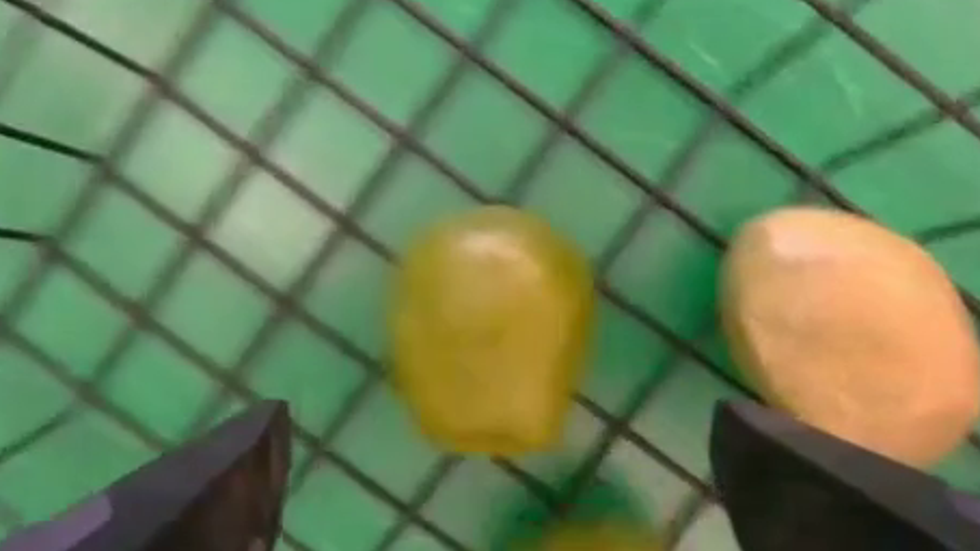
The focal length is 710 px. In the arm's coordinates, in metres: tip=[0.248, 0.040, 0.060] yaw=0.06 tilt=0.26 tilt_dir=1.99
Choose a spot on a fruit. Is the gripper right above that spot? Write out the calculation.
Fruit: pixel (855, 351)
Where the gripper would land: (521, 367)
Gap right in the picture ≈ 0.064 m
Gap up in the picture ≈ 0.011 m
Picture right, in the arm's axes = (cos(yaw), sin(yaw)) = (cos(0.06), sin(0.06)) = (0.998, 0.060)
Picture up, in the arm's axes = (-sin(yaw), cos(yaw)) = (-0.060, 0.998)
Move = gap right × picture right + gap up × picture up = 0.064 × (0.998, 0.060) + 0.011 × (-0.060, 0.998) = (0.063, 0.015) m
New position = tip + move = (0.248, 0.040) + (0.063, 0.015) = (0.311, 0.055) m
Length of the move = √(0.063² + 0.015²) = 0.065 m
Lined up (within 0.02 m)? 0.065 ≥ 0.02, so no
